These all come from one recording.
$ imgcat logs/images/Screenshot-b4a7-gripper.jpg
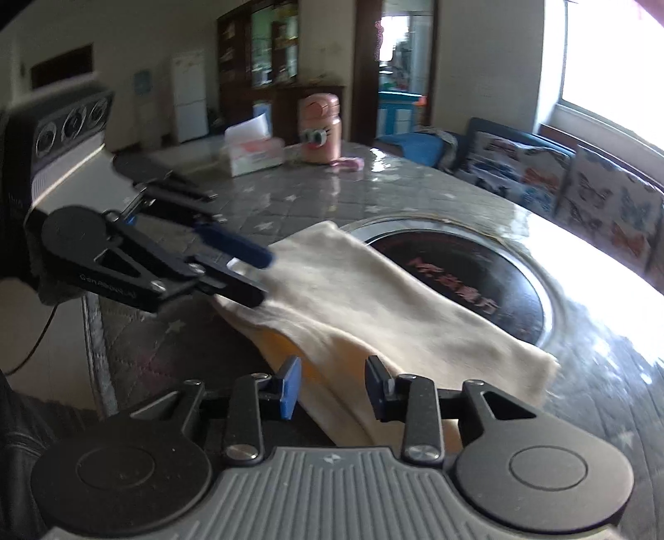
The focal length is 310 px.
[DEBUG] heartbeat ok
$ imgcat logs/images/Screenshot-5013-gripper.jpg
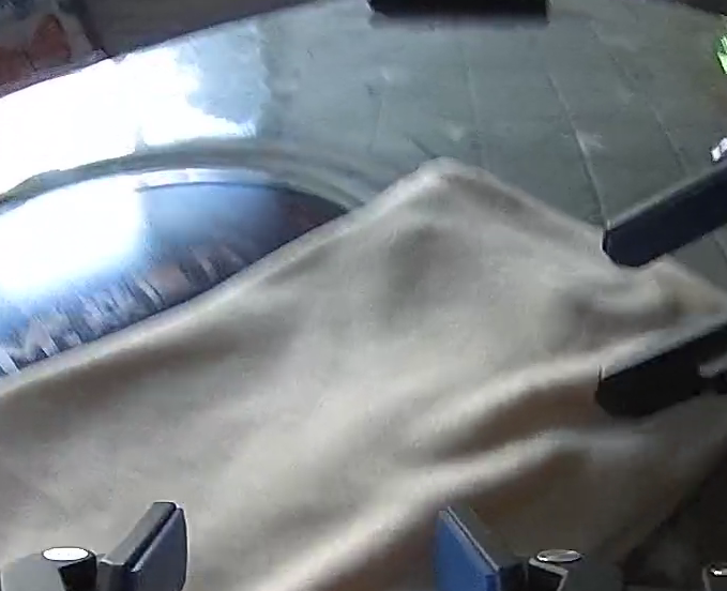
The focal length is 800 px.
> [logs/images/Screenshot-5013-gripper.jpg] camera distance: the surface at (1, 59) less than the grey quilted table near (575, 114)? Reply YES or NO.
NO
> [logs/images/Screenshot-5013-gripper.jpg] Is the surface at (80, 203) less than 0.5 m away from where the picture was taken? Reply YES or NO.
YES
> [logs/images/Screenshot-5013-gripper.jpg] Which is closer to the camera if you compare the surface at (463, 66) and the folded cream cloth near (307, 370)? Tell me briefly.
That's the folded cream cloth near (307, 370).
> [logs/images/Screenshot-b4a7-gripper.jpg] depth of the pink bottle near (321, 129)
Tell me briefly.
About 0.57 m.
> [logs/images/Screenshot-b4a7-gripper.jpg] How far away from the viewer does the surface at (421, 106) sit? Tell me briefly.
Maybe 3.24 m.
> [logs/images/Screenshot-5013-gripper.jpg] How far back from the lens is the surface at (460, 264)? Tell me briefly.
Approximately 0.27 m.
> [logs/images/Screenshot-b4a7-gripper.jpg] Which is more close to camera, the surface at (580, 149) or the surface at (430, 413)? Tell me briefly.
The surface at (430, 413) is closer to the camera.
